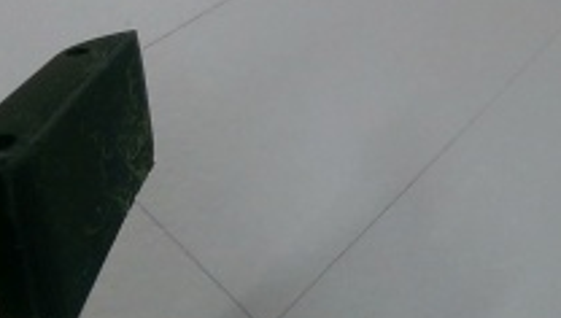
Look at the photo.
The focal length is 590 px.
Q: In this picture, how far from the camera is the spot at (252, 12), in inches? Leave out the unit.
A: 8.0
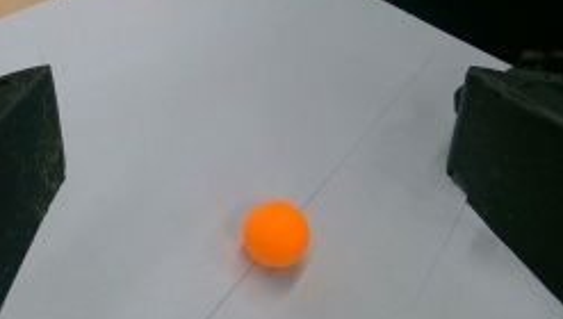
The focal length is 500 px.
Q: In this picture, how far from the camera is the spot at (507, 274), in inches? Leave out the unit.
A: 14.3
